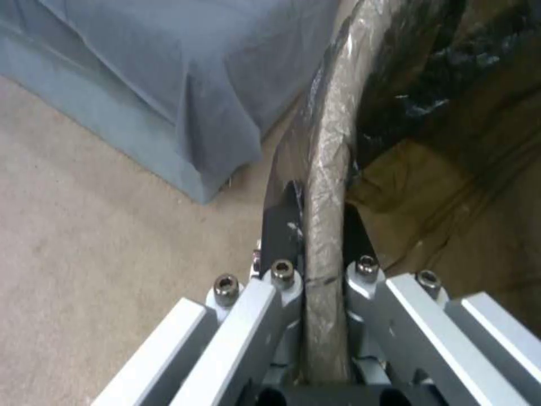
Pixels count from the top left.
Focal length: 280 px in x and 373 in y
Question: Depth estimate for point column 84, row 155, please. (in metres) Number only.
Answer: 0.691

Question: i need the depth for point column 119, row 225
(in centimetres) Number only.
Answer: 58.0

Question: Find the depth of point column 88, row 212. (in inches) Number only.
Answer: 23.4

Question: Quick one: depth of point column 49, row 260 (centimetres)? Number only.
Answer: 52.6

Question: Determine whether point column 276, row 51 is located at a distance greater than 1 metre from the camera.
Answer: no

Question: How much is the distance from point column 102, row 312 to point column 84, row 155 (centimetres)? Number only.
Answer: 36.4

